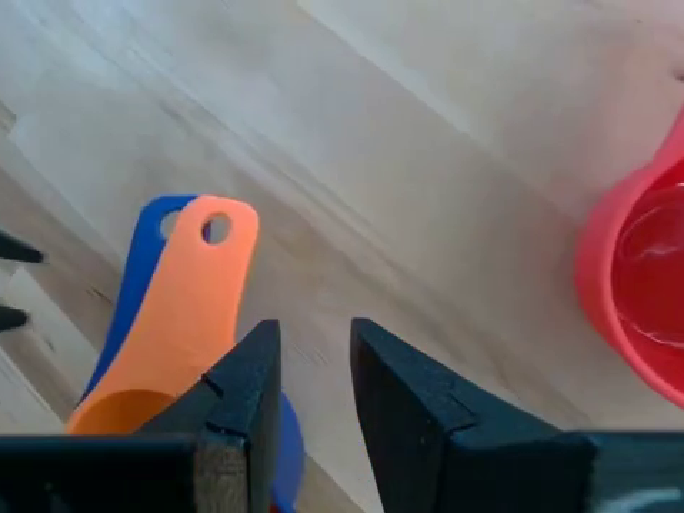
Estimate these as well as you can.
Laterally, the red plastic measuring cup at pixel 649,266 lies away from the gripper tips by 0.111 m right.
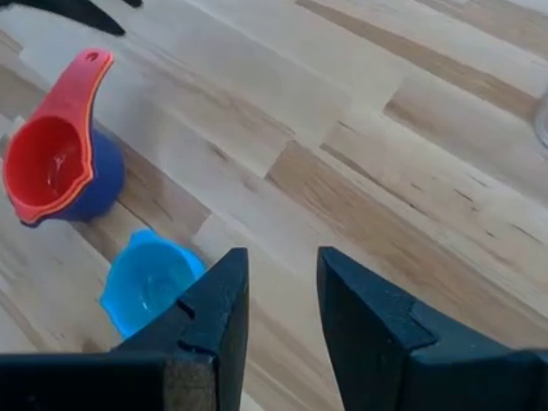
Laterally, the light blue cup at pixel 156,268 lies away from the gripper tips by 0.078 m left.
